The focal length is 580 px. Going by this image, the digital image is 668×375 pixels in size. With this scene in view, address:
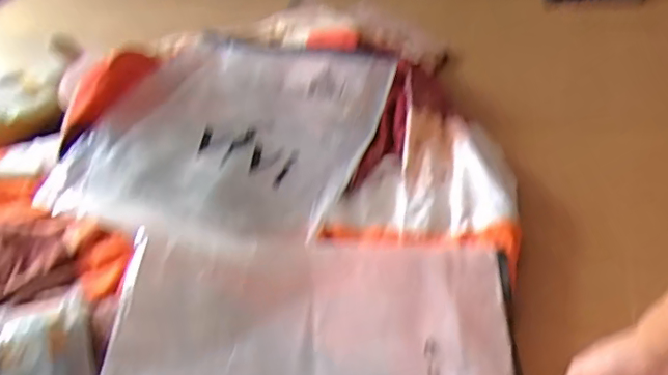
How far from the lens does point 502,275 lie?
24.65 inches

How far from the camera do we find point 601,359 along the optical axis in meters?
0.427

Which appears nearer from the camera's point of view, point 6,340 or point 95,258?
point 6,340

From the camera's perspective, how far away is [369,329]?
60.5 centimetres

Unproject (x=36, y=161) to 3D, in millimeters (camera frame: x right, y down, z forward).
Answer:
(-516, -46, 1009)

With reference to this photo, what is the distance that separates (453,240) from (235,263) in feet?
0.827

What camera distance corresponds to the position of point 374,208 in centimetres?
74.4

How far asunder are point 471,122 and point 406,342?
1.178 feet

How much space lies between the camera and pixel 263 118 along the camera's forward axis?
2.927 feet

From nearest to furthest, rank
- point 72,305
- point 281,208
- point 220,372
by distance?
1. point 220,372
2. point 72,305
3. point 281,208

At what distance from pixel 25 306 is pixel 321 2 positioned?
822mm

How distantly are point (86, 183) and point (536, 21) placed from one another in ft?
2.570

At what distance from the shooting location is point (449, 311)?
59.7 centimetres

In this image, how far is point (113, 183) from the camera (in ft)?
2.545

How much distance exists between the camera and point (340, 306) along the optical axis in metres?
0.626

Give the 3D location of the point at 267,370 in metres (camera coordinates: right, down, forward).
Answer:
(-0.067, 0.183, 0.581)

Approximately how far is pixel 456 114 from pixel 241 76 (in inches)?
14.04

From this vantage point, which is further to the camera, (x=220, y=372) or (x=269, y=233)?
(x=269, y=233)

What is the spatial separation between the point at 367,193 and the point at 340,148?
81 mm

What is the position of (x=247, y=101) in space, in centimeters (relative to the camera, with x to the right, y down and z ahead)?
(-13.8, -13.8, 92.7)

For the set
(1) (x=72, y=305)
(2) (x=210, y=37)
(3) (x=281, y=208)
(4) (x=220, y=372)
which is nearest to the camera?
(4) (x=220, y=372)

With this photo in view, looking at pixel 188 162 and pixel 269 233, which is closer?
pixel 269 233

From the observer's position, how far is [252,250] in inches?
26.15
